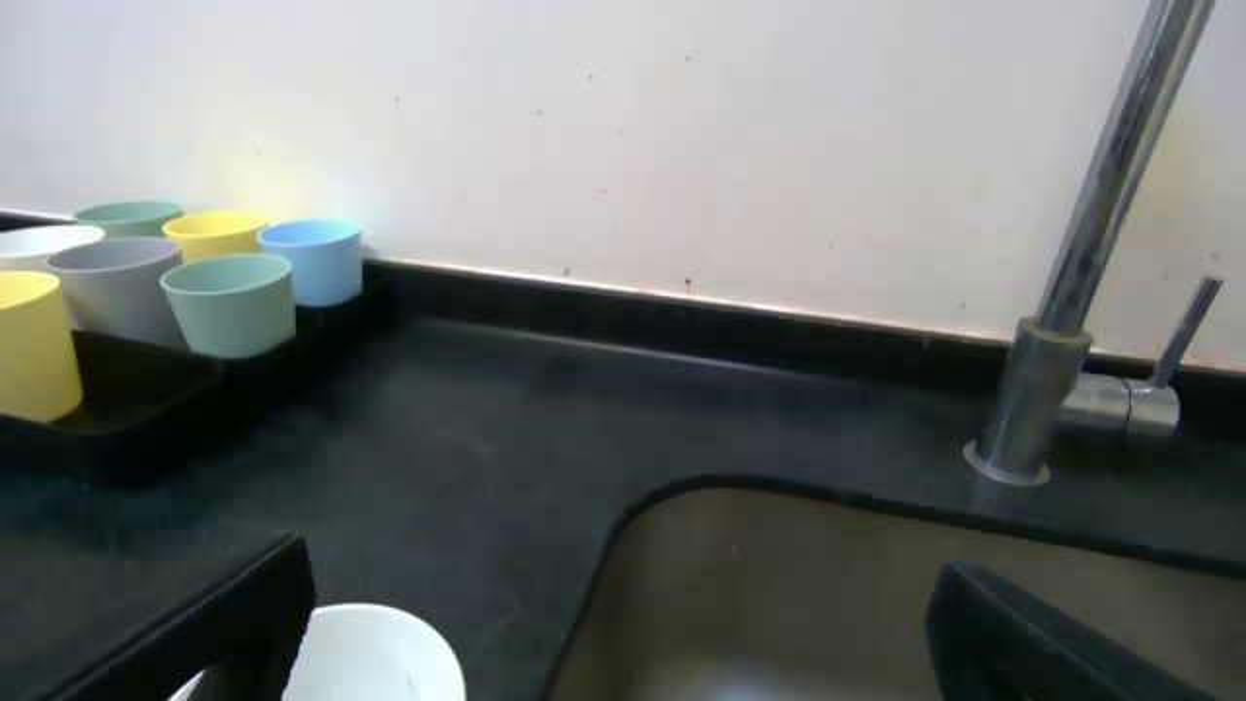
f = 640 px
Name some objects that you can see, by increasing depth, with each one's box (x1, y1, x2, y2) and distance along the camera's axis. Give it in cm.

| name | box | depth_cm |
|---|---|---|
| white cup | [282, 604, 465, 701] | 23.4 |
| sink | [545, 487, 1246, 701] | 30.9 |
| metal faucet | [964, 0, 1215, 487] | 34.1 |
| yellow cup | [0, 271, 82, 423] | 38.3 |
| gray cup | [160, 253, 296, 358] | 39.5 |
| gray cup | [45, 238, 187, 350] | 42.2 |
| black tray | [0, 331, 224, 485] | 42.6 |
| white cup | [0, 224, 105, 273] | 45.8 |
| blue cup | [257, 220, 362, 308] | 48.0 |
| yellow cup | [164, 210, 267, 263] | 48.6 |
| green cup | [74, 201, 183, 238] | 55.6 |

